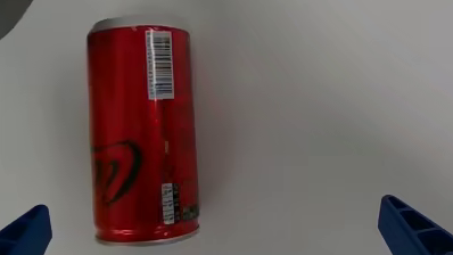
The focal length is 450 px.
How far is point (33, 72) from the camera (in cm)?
27.6
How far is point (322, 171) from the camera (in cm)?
22.8
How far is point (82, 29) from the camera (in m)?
0.269
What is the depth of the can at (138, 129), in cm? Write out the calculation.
True span: about 5.0 cm
Edge pixels: (90, 132), (195, 127)
Span in pixels = sqrt((195 - 90)^2 + (132 - 127)^2) = 105 px
Depth = focal length * true span / span in pixels = 450 * 5.0 / 105 = 21.4 cm
